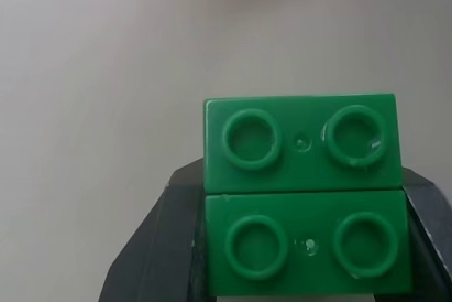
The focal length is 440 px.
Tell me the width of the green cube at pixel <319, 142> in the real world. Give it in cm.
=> 1.7
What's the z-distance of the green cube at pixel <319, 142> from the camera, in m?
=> 0.076
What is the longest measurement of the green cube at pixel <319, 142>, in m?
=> 0.034
